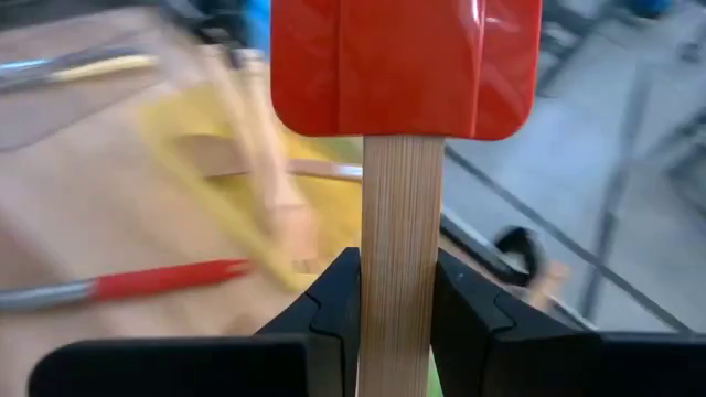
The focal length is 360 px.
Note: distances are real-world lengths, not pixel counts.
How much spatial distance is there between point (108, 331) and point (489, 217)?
1811 millimetres

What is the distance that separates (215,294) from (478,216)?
1693 millimetres

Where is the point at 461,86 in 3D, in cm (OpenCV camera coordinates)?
(2.4, -2.7, 8.4)

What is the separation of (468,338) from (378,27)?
0.227 ft

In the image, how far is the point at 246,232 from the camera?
385 mm

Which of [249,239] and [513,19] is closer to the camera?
[513,19]

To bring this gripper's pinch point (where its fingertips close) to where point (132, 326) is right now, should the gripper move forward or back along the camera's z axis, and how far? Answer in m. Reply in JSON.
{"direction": "forward", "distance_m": 0.198}

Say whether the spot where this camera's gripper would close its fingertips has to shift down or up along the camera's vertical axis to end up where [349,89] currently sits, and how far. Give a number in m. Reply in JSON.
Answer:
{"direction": "up", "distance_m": 0.045}

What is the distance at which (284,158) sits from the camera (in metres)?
0.405

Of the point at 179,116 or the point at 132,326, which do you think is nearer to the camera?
the point at 132,326

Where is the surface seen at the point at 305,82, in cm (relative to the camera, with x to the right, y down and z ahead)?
(-1.3, -2.9, 8.8)

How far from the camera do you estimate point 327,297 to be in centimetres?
7.2

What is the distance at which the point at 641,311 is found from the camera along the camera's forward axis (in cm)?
181.0

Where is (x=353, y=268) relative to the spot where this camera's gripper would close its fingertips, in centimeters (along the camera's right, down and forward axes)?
(-1.2, -0.2, -2.2)

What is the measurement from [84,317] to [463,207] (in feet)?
5.742

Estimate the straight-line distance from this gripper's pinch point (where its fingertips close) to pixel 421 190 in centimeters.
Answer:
2.9

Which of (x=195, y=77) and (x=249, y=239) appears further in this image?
(x=195, y=77)

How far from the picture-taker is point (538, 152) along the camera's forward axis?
2336mm

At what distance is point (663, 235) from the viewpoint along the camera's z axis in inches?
88.01

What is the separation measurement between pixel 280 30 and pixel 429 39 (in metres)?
0.036

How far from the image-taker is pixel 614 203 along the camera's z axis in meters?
2.274

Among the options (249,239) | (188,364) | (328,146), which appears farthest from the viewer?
(328,146)

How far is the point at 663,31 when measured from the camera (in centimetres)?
352.1

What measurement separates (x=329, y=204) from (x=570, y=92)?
3.098 metres

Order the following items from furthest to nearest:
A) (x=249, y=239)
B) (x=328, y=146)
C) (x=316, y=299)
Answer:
(x=328, y=146) > (x=249, y=239) > (x=316, y=299)

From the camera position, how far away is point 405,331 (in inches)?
3.64

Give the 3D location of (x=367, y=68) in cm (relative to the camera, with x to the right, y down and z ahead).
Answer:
(0.2, -3.1, 8.4)
